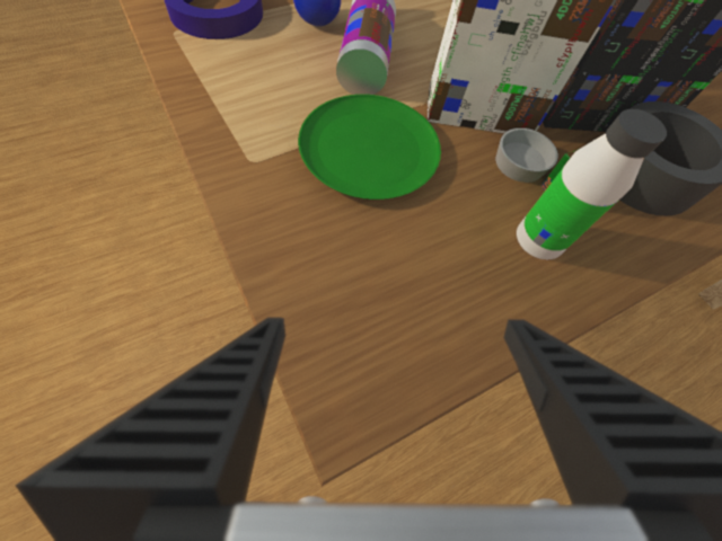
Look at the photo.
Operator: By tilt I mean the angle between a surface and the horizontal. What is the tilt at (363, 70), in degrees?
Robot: 90 degrees
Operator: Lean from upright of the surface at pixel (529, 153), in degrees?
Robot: 89 degrees
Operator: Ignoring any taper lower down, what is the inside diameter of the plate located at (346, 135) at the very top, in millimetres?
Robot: 136 millimetres
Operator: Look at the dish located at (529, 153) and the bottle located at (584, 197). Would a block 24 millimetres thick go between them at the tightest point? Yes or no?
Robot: Yes
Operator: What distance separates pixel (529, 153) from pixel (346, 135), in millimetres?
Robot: 189 millimetres
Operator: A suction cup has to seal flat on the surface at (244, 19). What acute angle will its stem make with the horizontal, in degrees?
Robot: 0 degrees
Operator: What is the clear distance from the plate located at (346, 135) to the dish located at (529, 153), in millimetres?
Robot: 58 millimetres
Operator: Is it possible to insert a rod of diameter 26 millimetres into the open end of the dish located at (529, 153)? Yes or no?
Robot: Yes
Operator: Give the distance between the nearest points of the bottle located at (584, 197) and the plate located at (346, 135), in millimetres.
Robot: 92 millimetres
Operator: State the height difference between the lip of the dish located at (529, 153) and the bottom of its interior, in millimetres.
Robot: 15 millimetres
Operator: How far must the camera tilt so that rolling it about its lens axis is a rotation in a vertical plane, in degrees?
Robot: 61 degrees
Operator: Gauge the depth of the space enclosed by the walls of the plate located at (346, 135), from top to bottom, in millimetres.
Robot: 8 millimetres
